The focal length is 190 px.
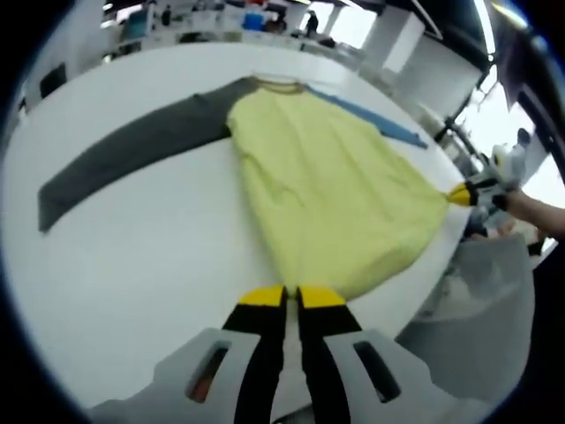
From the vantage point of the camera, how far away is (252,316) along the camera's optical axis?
77 millimetres

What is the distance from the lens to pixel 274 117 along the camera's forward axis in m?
0.260

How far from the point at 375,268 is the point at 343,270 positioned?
0.041 m

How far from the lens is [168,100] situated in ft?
0.770

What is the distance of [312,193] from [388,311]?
151 millimetres

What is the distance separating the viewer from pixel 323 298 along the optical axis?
0.318ft

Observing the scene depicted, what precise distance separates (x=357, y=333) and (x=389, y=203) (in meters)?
0.204

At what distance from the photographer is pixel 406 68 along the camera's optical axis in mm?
3017

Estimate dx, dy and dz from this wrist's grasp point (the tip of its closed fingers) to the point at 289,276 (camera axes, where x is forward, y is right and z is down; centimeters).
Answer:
(0.6, 0.2, 0.0)

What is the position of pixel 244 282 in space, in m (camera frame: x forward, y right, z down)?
(0.135, -0.035, 0.058)

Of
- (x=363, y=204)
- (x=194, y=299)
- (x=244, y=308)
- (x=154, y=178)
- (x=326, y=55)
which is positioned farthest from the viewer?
(x=326, y=55)

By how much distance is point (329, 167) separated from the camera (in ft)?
0.747

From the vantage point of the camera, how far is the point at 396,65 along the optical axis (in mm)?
2790

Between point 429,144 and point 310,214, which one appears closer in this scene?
point 310,214

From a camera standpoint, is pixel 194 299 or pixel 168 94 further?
pixel 168 94

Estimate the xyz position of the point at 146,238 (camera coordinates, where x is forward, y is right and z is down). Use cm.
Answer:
(12.4, -12.2, 2.6)

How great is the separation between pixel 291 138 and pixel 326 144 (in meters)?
0.052

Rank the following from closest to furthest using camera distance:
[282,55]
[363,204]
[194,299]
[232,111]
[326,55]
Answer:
[194,299] → [363,204] → [232,111] → [282,55] → [326,55]

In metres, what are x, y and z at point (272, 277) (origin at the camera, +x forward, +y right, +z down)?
(0.143, -0.014, 0.057)

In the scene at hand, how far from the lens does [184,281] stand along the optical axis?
11.9 cm

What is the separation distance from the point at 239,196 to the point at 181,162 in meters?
0.080

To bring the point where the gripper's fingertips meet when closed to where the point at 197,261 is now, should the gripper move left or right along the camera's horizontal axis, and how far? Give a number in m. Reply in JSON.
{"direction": "left", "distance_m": 0.071}

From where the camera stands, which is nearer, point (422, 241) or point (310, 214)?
point (310, 214)

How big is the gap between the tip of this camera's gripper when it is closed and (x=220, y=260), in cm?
5.6

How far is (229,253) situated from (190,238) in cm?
3.6

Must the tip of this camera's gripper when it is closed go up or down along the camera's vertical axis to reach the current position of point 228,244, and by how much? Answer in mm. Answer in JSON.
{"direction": "up", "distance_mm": 20}

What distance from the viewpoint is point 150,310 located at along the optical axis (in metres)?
0.095
